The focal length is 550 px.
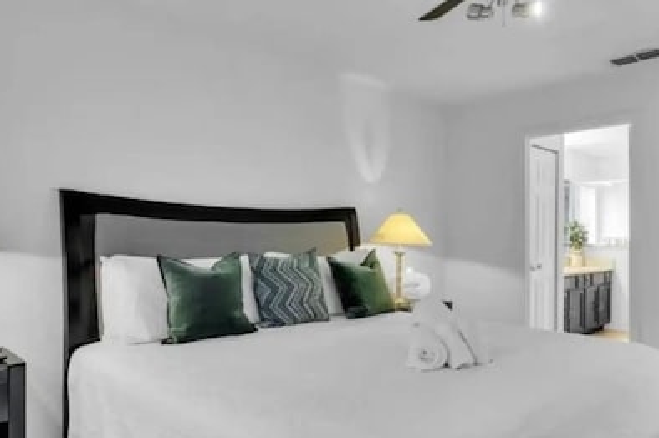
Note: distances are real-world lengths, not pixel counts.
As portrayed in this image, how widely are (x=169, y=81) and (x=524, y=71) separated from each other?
2.59 meters

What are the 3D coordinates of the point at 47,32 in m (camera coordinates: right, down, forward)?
(-1.43, -0.95, 2.98)

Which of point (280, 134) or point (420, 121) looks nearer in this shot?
point (280, 134)

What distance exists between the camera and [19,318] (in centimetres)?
279

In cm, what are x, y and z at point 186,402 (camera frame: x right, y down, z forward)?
(-48, 63, 188)

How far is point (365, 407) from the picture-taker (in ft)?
5.35

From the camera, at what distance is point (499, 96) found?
487 cm

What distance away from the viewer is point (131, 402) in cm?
214

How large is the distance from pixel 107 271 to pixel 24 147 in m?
0.74

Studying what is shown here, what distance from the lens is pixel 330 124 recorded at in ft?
14.2

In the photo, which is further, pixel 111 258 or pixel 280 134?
pixel 280 134

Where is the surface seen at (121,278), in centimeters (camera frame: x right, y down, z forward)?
(-102, 30, 277)

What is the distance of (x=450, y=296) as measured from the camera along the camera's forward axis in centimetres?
521

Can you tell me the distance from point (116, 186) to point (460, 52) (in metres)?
2.42

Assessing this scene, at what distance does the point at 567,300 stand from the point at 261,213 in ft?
13.2

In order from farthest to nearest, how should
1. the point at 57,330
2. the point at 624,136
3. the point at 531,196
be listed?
the point at 624,136 > the point at 531,196 > the point at 57,330

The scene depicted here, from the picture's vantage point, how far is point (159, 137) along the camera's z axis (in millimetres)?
3337

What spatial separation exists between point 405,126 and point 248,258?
2328mm

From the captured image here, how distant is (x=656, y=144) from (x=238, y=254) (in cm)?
308

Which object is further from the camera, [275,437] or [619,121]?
[619,121]

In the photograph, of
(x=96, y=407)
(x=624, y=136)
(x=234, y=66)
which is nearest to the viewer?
(x=96, y=407)

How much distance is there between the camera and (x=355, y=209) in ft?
14.5

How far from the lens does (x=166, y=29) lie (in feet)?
11.2
